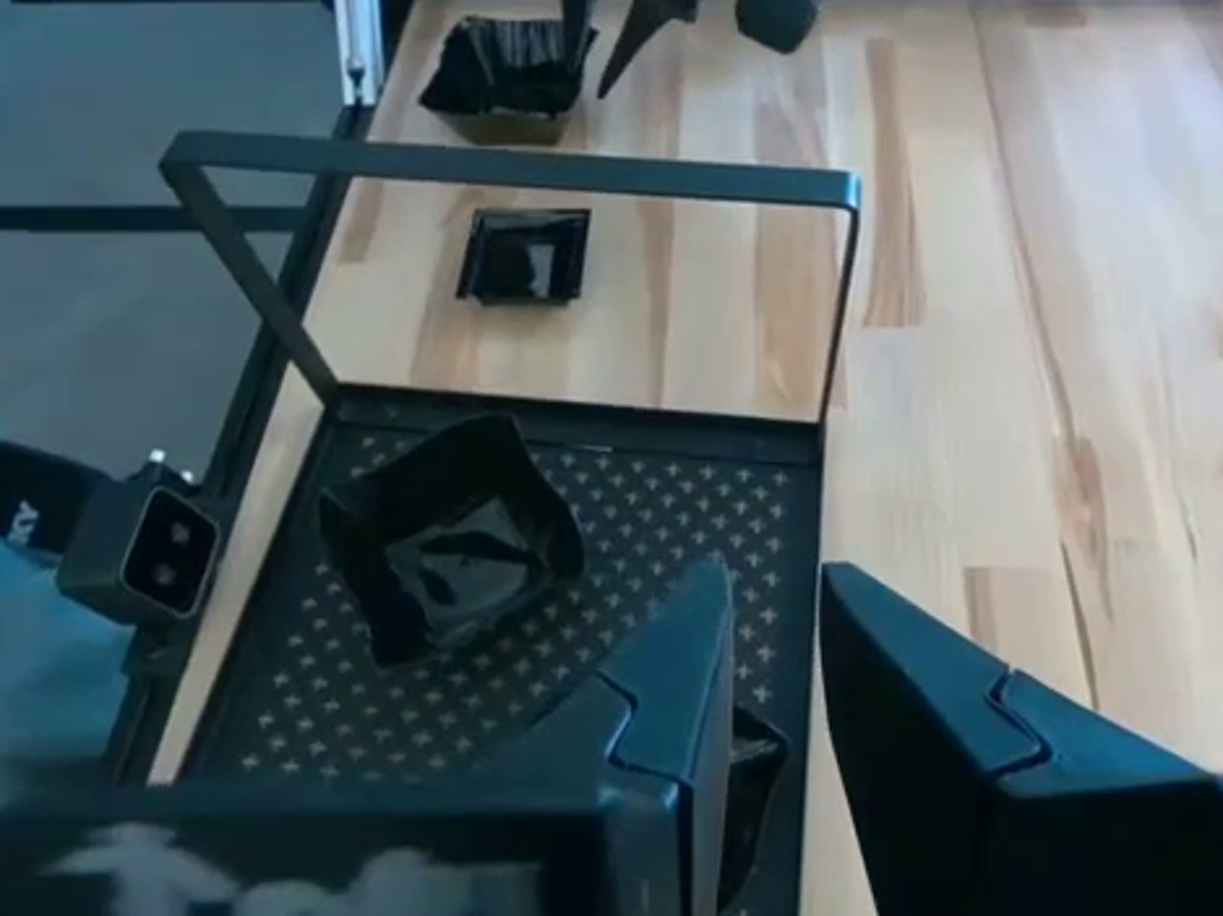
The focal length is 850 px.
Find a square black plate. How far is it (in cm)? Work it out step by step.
Location: (528, 244)
Edge pixels: (465, 257), (585, 257)
Apparent size = 585 - 465 = 120 px
Physical size ≈ 6.4 cm
Distance from the camera = focal length * physical size / apparent size = 850 * 6.4 / 120 = 45.3 cm
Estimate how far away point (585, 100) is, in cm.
51.9
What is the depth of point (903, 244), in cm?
45.1
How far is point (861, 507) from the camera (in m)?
0.373
